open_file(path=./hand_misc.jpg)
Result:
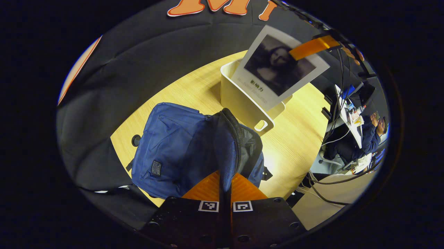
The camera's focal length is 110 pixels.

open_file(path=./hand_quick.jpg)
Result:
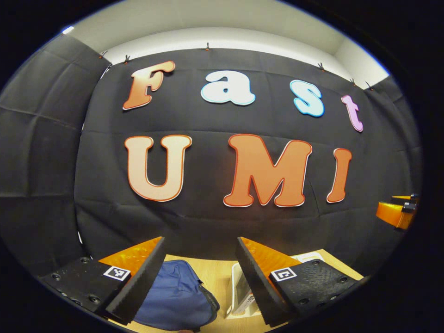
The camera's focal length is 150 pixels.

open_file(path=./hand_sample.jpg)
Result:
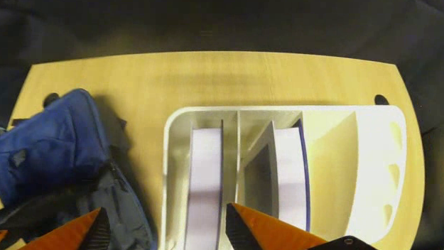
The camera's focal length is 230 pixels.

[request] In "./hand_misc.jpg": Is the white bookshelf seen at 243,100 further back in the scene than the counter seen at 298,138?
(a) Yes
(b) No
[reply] b
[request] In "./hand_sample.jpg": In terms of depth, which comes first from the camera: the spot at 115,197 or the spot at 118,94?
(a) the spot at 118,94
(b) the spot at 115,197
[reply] b
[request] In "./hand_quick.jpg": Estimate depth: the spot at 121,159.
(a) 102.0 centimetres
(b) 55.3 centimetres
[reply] b
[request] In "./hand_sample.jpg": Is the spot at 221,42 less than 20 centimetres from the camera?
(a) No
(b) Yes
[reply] a
